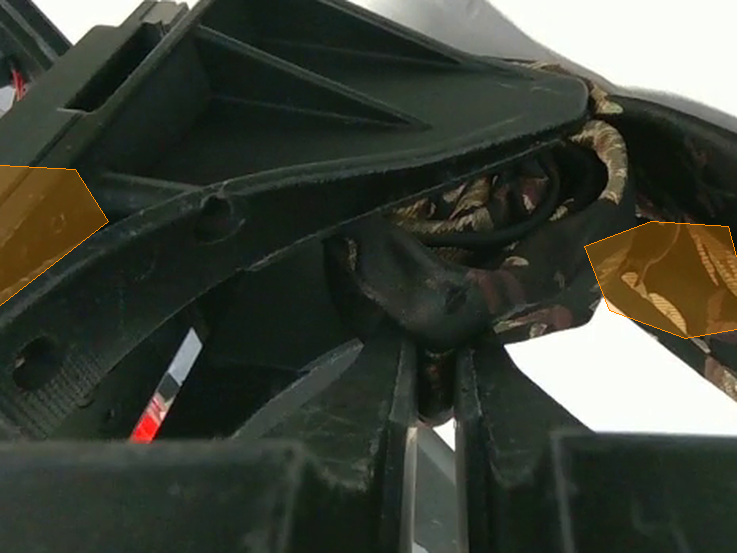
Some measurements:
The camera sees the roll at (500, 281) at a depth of 12.3 centimeters.
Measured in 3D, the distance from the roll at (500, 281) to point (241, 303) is 6.9 centimeters.
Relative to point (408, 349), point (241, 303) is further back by 4.9 centimeters.
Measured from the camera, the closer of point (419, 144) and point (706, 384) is point (419, 144).
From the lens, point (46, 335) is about 10.1 centimeters away.
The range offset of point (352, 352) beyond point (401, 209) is 2.1 centimeters.
